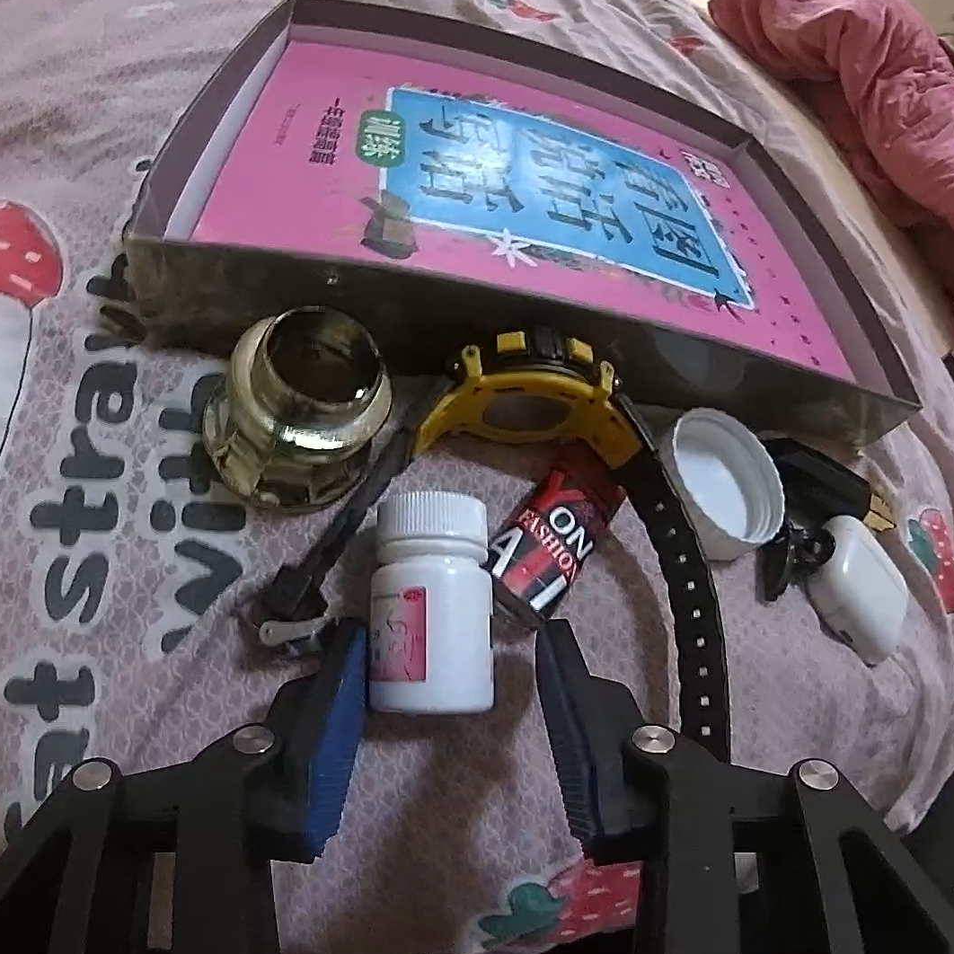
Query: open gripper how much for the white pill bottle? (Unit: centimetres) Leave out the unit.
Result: 2.6
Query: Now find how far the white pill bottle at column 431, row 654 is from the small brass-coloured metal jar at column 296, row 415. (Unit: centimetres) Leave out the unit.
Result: 5.5
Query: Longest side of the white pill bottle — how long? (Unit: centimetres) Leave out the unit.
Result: 4.7
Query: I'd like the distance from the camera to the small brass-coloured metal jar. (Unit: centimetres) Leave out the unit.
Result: 10.6
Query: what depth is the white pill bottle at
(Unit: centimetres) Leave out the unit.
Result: 11.0
